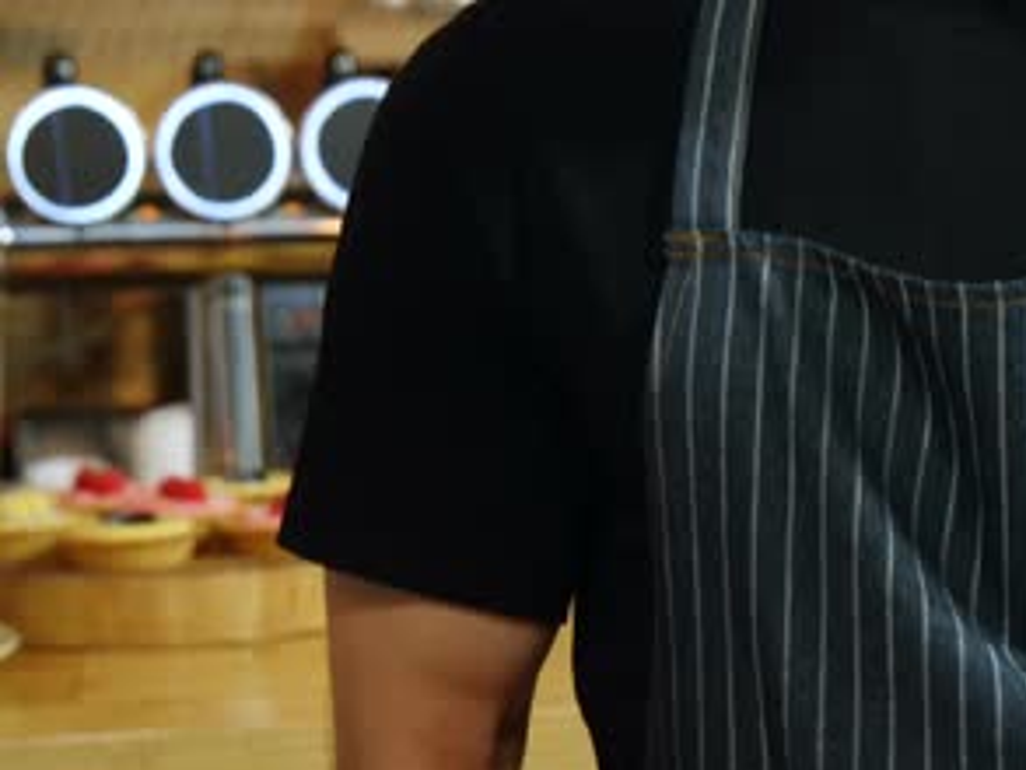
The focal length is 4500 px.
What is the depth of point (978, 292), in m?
1.879
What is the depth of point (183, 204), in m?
3.225
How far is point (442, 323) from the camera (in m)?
1.890
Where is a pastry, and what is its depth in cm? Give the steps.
Location: (131, 544)
Edge pixels: (57, 544), (197, 540)
Size in the image = √((197 − 57)² + (544 − 540)²) = 140 px
Physical size ≈ 8.3 cm
Distance from the camera = focal length × physical size ÷ size in the image = 4500 × 8.3 ÷ 140 = 266.8 cm
